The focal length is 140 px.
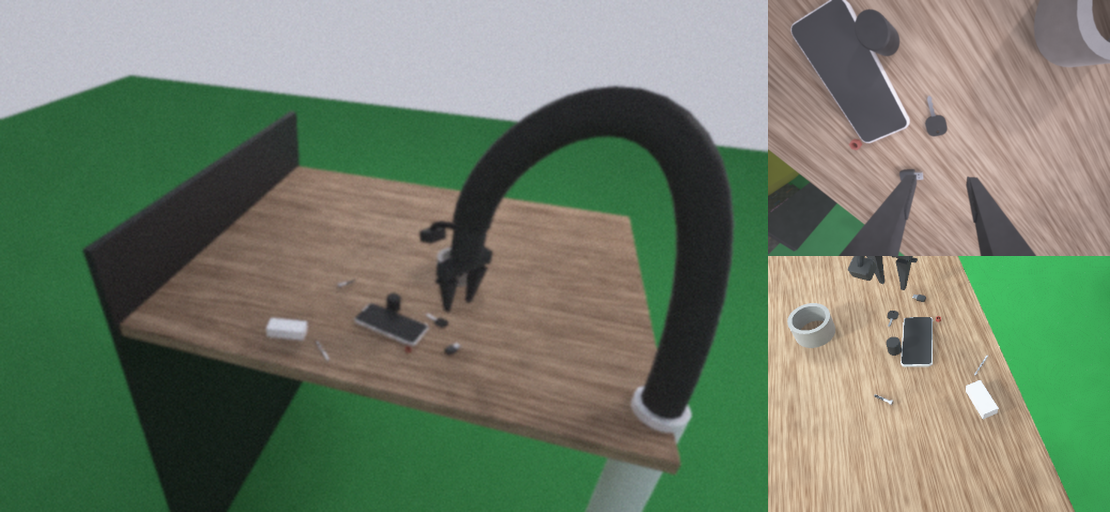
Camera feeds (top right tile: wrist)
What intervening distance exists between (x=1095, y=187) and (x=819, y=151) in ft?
1.328

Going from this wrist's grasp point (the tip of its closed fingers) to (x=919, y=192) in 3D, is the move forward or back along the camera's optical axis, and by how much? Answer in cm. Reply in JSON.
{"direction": "forward", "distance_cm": 8.6}

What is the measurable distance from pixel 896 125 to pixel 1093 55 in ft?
0.634

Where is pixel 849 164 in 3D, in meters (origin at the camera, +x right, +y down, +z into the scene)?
(-0.131, 0.054, 0.202)

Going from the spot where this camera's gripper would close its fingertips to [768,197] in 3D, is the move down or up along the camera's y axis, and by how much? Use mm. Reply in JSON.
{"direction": "down", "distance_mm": 576}

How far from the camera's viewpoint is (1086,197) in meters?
0.210

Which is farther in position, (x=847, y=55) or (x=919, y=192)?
(x=919, y=192)

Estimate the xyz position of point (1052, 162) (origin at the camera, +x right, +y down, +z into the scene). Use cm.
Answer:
(15.9, 4.9, 19.2)

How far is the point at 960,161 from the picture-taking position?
19.5cm

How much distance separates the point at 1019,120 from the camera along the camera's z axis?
173mm

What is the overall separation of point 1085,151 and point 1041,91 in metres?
0.110

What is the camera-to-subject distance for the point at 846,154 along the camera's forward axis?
19.6 cm

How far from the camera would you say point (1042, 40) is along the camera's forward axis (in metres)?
0.137

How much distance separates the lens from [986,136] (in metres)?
0.181

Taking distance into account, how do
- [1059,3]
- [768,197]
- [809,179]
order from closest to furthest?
[1059,3]
[809,179]
[768,197]

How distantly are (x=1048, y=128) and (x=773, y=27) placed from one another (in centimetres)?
33.5

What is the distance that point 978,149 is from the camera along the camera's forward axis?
0.617ft

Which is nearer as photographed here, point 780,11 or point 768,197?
point 780,11

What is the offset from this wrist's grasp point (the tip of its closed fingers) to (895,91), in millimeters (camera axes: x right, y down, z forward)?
(-54, -92, 37)

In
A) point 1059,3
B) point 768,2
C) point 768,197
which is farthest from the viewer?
point 768,197

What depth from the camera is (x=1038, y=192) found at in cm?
20.9

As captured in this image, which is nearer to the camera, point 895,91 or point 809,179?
point 895,91

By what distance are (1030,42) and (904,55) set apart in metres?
0.134

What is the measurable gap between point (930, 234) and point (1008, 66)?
0.956 feet

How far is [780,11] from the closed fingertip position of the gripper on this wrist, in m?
0.237

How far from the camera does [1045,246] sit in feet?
0.815

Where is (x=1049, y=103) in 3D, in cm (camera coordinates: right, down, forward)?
(13.3, -3.0, 16.5)
